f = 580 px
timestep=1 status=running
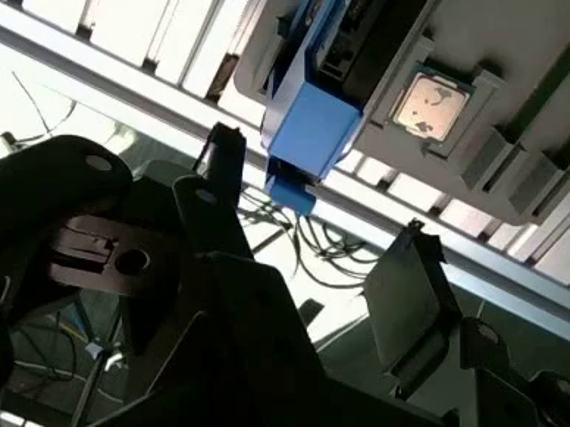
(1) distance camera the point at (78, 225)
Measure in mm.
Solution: 96 mm.
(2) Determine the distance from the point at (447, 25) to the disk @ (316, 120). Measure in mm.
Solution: 168 mm.
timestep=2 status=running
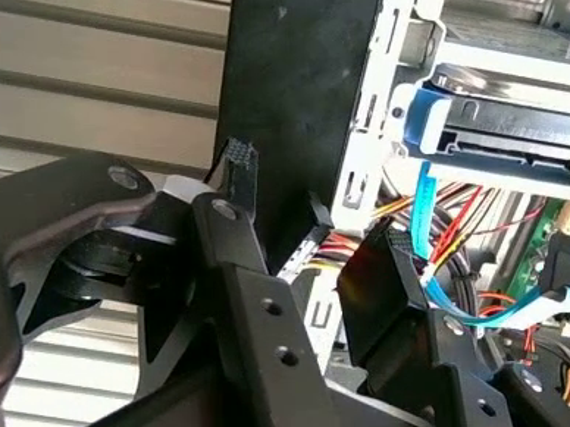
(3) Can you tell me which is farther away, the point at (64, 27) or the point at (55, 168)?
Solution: The point at (64, 27).
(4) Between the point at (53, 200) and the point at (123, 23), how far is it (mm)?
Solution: 251 mm.
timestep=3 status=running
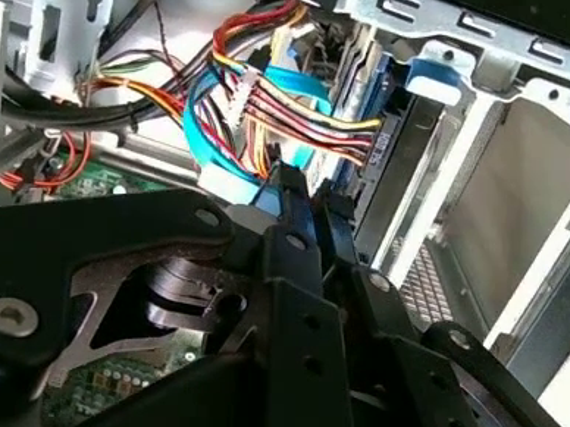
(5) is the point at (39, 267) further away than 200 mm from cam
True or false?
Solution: False.
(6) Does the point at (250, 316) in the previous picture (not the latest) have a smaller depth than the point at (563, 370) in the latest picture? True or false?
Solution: True.
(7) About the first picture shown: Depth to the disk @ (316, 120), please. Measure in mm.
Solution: 185 mm.
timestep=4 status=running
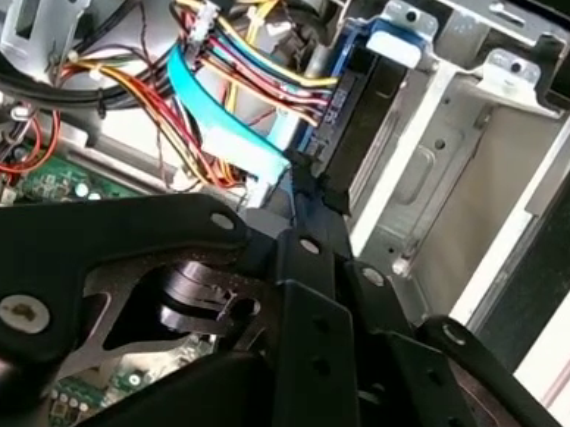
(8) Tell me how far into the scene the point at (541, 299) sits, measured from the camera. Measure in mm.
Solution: 186 mm.
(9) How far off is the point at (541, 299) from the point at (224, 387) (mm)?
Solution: 139 mm.
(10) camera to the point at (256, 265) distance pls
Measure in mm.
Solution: 121 mm.
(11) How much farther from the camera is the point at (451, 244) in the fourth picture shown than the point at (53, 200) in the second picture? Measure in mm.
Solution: 214 mm.
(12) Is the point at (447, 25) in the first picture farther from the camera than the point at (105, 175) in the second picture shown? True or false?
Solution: True.
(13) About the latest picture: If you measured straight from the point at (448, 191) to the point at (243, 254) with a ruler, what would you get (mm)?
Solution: 256 mm.
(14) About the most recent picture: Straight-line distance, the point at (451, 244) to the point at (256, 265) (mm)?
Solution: 207 mm.
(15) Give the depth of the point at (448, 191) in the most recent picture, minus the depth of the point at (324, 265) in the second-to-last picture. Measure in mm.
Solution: 217 mm.
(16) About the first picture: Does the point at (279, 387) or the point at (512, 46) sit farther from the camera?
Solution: The point at (512, 46).
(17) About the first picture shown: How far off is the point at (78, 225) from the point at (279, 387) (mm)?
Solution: 46 mm.
